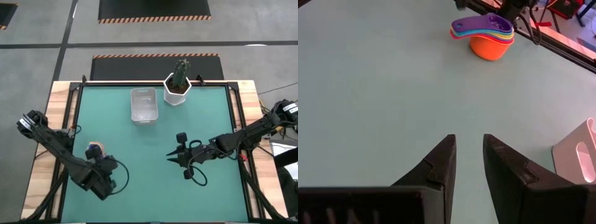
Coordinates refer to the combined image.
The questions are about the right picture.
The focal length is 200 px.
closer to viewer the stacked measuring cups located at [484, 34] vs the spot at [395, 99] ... the spot at [395, 99]
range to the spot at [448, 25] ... 458 mm
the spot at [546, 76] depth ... 482 mm
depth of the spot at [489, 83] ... 394 mm
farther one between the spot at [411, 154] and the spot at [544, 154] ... the spot at [544, 154]
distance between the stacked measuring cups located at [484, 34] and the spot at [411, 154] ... 253 mm
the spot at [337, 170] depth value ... 223 mm
